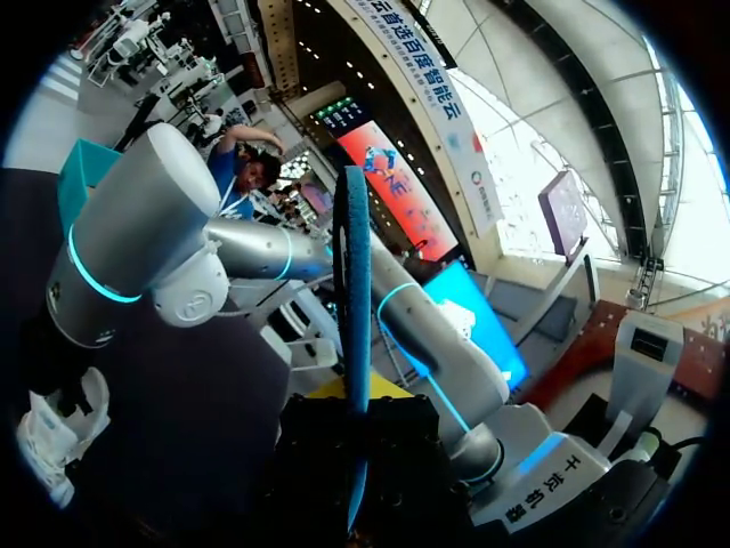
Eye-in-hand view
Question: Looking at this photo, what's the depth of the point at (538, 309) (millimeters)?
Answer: 1740 millimeters

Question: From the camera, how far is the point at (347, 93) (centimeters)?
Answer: 640.7 centimeters

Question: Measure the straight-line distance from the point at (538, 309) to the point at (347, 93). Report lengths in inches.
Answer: 329.4 inches

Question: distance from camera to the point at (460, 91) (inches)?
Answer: 213.6 inches

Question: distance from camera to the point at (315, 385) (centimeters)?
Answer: 290.0 centimeters

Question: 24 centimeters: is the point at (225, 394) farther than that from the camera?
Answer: Yep

